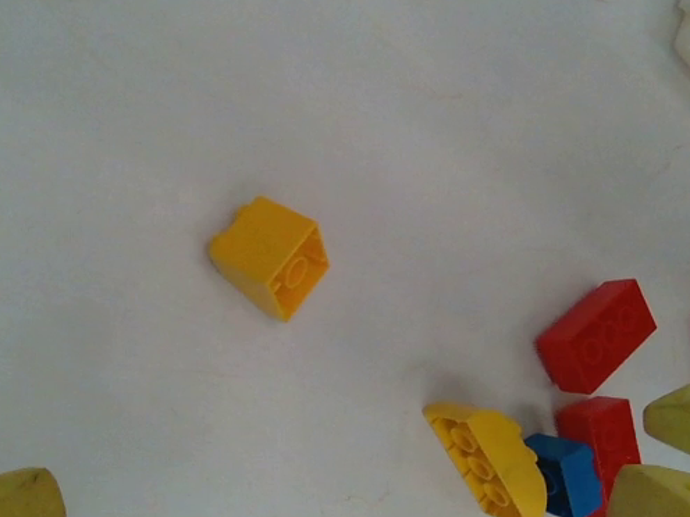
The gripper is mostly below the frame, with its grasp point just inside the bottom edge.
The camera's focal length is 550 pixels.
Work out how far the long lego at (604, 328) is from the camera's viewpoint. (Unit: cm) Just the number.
27.7
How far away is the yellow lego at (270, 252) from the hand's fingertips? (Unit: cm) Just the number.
11.7
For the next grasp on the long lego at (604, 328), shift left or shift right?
right
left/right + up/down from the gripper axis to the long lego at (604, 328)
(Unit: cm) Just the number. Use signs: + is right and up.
[14.0, -6.5]
